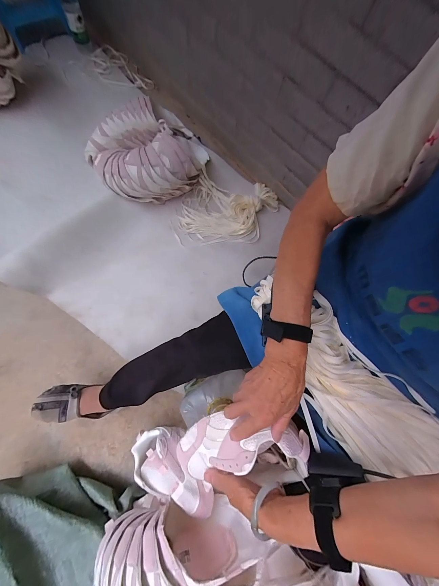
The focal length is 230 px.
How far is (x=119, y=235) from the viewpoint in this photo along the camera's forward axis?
808mm

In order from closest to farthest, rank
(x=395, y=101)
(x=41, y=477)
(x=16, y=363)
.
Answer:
(x=395, y=101), (x=41, y=477), (x=16, y=363)

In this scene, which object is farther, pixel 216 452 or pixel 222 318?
pixel 222 318

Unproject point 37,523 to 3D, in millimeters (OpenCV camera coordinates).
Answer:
(-408, 515, 513)

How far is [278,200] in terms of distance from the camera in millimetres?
869

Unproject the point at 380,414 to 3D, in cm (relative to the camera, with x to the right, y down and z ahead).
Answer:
(24.1, 18.1, 34.2)

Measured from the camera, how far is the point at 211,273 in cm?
80.5

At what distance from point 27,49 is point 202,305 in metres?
1.302

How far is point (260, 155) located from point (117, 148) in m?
0.484

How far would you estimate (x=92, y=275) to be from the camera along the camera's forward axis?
76.5 centimetres

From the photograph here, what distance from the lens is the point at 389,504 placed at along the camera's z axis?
0.228m

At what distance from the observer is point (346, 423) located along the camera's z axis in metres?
0.339

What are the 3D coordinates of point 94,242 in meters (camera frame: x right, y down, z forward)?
(-0.426, -0.173, 0.782)

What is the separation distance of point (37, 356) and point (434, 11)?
45.99 inches

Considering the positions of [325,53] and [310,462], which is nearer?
[310,462]

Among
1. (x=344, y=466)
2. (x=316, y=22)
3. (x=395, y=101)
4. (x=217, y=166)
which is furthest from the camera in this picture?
(x=217, y=166)

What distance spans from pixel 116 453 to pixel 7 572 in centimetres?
25.9

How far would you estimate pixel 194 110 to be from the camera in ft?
3.048

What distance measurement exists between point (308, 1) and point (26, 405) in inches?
46.56

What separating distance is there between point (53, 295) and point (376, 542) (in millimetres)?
893

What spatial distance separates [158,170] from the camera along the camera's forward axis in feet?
2.269

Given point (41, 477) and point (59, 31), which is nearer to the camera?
point (41, 477)

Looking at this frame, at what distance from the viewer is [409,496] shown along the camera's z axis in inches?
8.79
